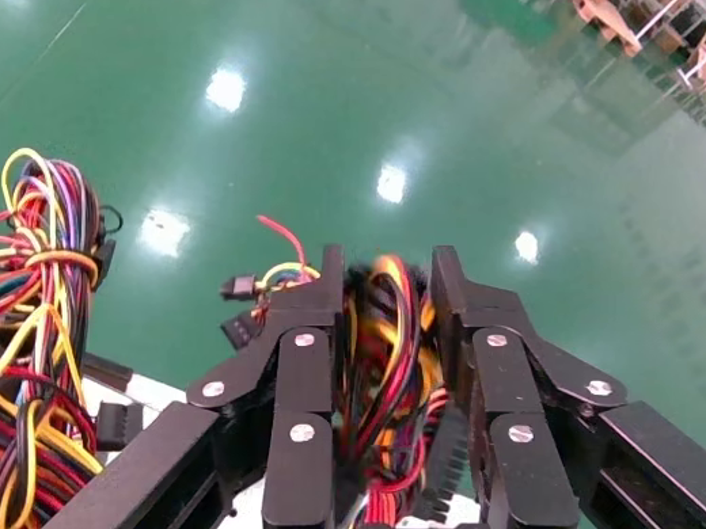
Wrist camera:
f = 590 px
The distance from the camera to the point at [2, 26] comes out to 1.515 metres.
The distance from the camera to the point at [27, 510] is 0.173 metres.
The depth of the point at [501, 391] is 0.100 metres.
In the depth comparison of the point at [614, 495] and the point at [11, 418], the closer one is the point at [614, 495].
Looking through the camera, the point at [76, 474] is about 0.185 metres away.
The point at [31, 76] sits 1.477 metres from the camera.
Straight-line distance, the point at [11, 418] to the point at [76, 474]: 0.027 metres.
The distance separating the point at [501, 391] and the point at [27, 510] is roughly 0.149 metres.
